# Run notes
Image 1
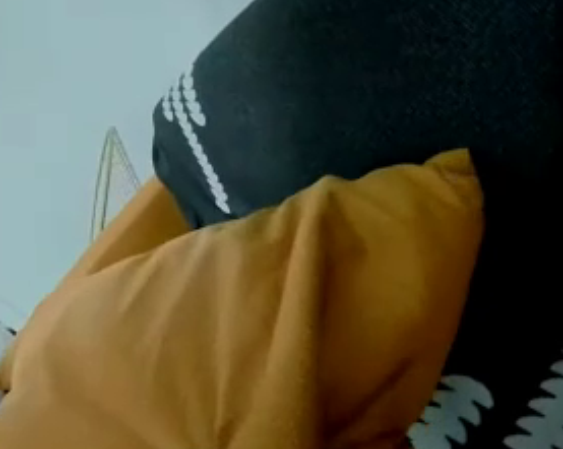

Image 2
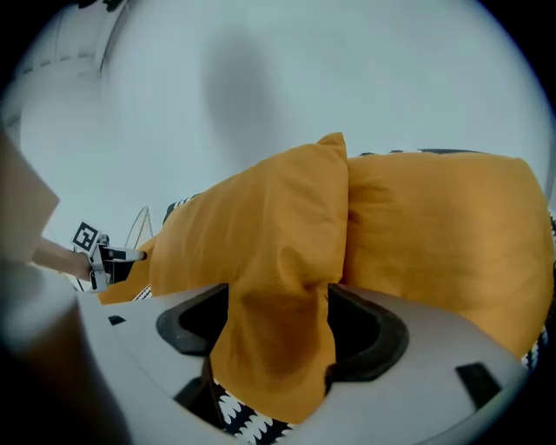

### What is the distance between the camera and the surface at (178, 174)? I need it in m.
0.512

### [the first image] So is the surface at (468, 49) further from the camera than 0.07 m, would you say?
yes

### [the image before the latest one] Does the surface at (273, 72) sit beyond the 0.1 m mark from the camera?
yes

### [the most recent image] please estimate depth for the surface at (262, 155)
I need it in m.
0.359

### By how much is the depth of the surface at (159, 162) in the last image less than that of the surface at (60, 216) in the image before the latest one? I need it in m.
0.722

